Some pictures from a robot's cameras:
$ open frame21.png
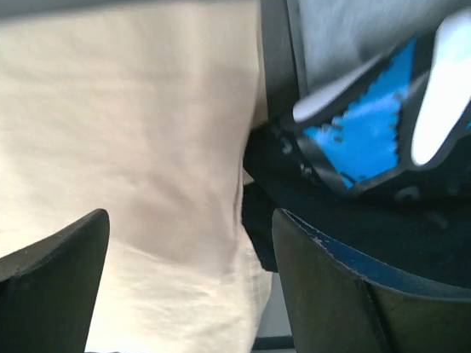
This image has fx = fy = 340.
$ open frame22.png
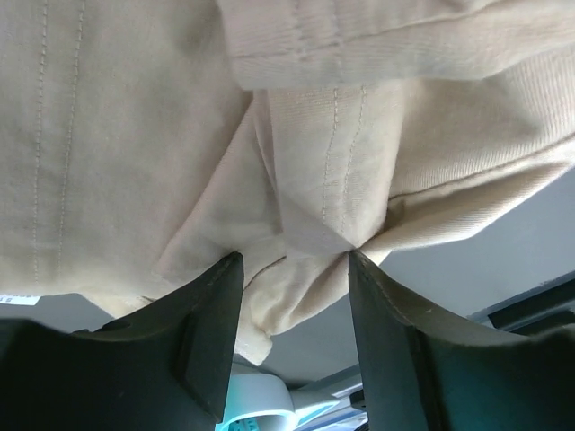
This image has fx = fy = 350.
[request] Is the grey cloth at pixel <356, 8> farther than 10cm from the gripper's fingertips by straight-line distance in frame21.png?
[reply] Yep
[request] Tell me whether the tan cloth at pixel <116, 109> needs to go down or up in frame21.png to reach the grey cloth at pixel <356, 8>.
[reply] Up
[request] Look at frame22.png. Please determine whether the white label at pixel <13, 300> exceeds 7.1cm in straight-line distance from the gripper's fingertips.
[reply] Yep
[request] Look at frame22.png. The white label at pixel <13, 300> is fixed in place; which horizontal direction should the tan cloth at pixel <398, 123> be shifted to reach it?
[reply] Left
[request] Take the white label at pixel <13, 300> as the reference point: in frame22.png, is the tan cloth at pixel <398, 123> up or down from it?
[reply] Up
